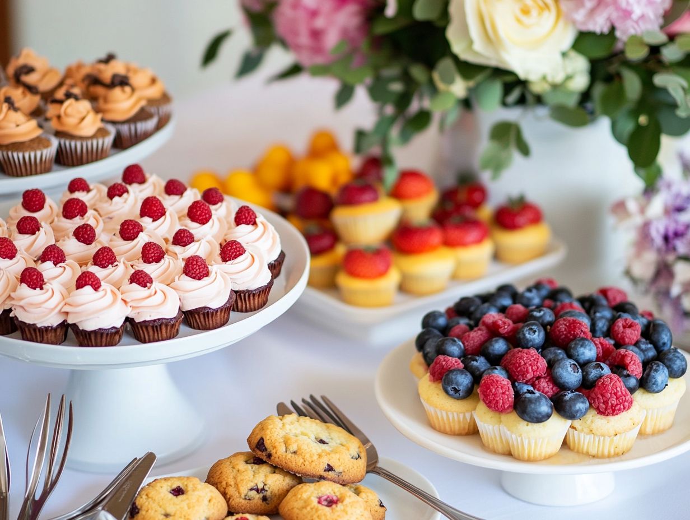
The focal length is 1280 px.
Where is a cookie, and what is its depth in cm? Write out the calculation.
Position in the image: (309, 448)
Opposite edges: (252, 431), (366, 465)
Apparent size = √((366 - 252)² + (465 - 431)²) = 119 px
Actual size ≈ 7.3 cm
Depth = focal length · actual size / apparent size = 1280 · 7.3 / 119 = 78.5 cm
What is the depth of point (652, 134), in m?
0.98
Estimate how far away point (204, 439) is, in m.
0.91
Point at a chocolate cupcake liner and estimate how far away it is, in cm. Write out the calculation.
Position in the image: (84, 149)
Opposite edges: (55, 158), (113, 139)
Apparent size = √((113 - 55)² + (158 - 139)²) = 61 px
Actual size ≈ 4.7 cm
Depth = focal length · actual size / apparent size = 1280 · 4.7 / 61 = 98.6 cm
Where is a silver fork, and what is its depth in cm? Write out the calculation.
Position in the image: (371, 451)
Opposite edges: (291, 400), (480, 519)
Apparent size = √((480 - 291)² + (519 - 400)²) = 223 px
Actual size ≈ 14.9 cm
Depth = focal length · actual size / apparent size = 1280 · 14.9 / 223 = 85.5 cm
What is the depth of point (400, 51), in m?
1.10
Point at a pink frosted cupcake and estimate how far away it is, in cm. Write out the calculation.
Position in the image: (39, 309)
Opposite edges: (26, 268), (50, 344)
Apparent size = √((50 - 26)² + (344 - 268)²) = 80 px
Actual size ≈ 5.0 cm
Depth = focal length · actual size / apparent size = 1280 · 5.0 / 80 = 80.0 cm
